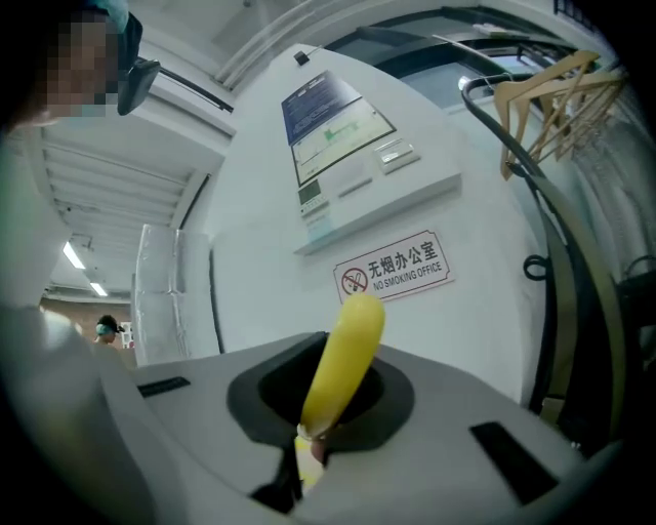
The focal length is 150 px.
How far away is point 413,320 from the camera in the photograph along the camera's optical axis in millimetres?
280

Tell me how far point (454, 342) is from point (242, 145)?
1.378m

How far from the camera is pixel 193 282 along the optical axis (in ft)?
2.002

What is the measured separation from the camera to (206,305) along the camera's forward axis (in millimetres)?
628

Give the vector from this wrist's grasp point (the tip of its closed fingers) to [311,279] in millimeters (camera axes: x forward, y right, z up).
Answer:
(312, -41, -1)

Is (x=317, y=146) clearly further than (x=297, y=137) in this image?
No

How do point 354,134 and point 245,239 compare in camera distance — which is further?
point 245,239

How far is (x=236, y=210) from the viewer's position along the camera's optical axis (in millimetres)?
683

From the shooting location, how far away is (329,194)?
0.355m

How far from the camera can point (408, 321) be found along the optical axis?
11.23 inches

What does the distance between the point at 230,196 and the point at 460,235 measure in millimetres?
1004

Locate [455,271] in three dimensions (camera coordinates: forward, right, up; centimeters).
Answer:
(25.2, 24.7, -2.3)

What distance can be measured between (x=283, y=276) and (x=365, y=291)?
0.852ft

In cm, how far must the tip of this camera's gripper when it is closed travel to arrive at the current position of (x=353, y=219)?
26.4

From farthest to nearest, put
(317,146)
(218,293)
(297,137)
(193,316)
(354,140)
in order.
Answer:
(218,293) > (193,316) > (297,137) > (317,146) > (354,140)

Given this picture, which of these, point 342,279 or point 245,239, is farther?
point 245,239

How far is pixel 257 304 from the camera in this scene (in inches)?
20.28

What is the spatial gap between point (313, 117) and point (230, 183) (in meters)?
0.641

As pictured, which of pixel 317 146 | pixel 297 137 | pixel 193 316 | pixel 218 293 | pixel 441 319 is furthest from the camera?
pixel 218 293

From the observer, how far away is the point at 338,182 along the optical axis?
13.74 inches

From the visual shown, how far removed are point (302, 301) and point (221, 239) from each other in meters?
0.618

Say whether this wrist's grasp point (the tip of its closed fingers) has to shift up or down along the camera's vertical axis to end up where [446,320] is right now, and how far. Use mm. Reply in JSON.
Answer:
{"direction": "down", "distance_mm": 65}

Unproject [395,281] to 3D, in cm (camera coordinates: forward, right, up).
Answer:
(31.1, 14.1, -4.6)

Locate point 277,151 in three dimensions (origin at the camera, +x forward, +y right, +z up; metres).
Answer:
(0.583, -0.225, 0.477)

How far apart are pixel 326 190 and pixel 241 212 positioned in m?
0.497

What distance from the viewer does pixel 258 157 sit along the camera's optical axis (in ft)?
2.165

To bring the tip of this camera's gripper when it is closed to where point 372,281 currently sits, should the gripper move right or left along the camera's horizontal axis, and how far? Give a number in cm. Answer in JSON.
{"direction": "right", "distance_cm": 10.5}
